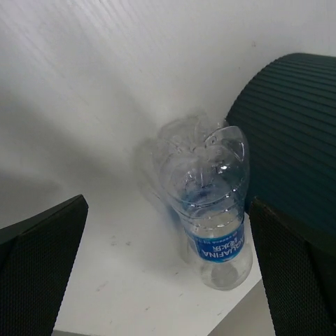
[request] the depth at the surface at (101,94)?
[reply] Seen from the camera, the surface at (101,94) lies at a depth of 17.1 cm.
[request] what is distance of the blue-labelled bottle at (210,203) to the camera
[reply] From where the picture was taken, the blue-labelled bottle at (210,203) is about 18.7 cm away.
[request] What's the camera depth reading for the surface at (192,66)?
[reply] Relative to the camera, the surface at (192,66) sits at a depth of 19.5 cm.
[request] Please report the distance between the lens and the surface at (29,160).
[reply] In camera coordinates, the surface at (29,160) has a depth of 16.8 cm.
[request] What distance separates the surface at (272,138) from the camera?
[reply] In this image, the depth of the surface at (272,138) is roughly 19.2 cm.
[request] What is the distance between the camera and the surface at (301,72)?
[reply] The surface at (301,72) is at a depth of 20.7 cm.
